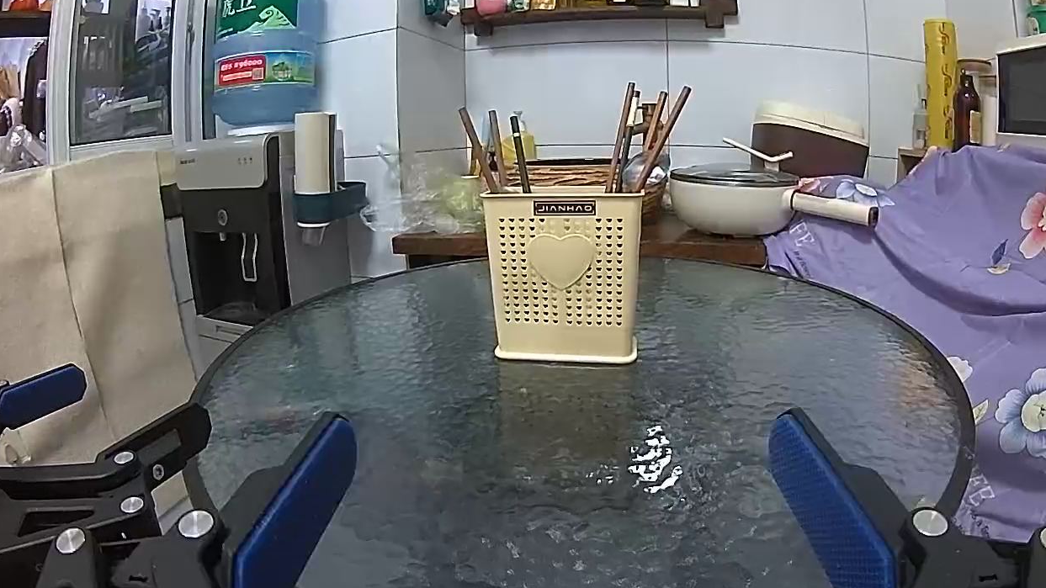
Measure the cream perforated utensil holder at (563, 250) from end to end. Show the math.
Real size ≈ 16.1 cm
Opposite edges: (556, 361), (562, 188)
Size in pixels = √((562 - 556)² + (361 - 188)²) = 173 px
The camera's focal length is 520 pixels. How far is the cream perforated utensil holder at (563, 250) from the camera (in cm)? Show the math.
Distance from the camera = focal length × real size / size in pixels = 520 × 16.1 / 173 = 48.4 cm
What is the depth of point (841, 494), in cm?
8.1
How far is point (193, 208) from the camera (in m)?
0.963
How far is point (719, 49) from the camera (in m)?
1.304
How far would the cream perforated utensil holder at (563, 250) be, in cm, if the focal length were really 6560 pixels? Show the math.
Distance from the camera = focal length × real size / size in pixels = 6560 × 16.1 / 173 = 610.5 cm
